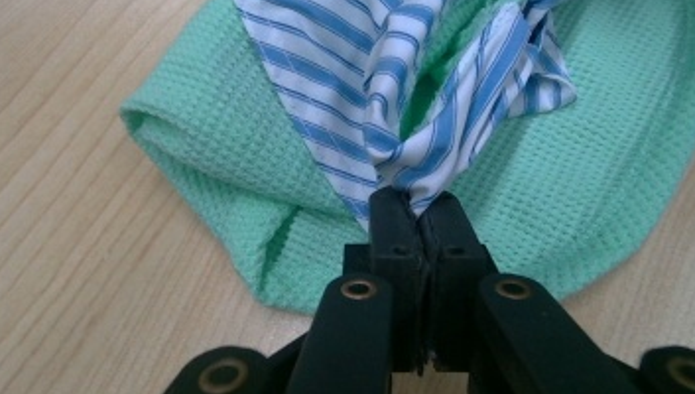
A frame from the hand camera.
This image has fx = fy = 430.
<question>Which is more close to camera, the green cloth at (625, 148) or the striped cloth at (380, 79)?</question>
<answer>The striped cloth.</answer>
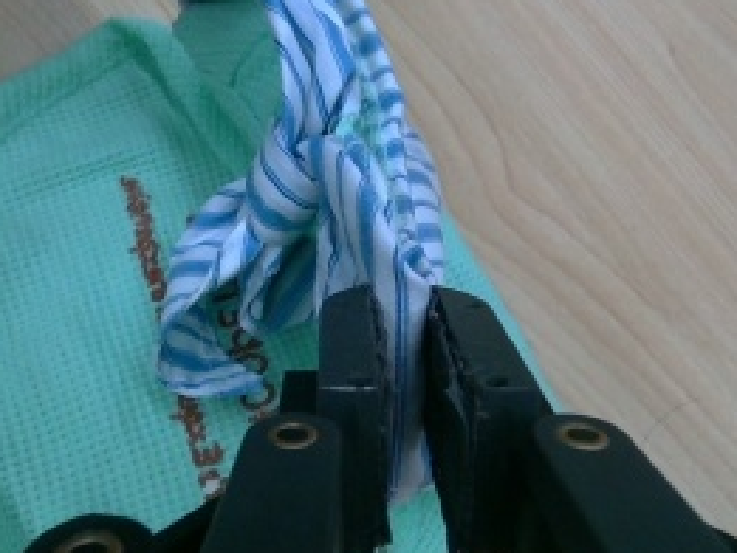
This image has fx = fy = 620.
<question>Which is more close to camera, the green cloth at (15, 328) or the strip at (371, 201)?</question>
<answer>The strip.</answer>
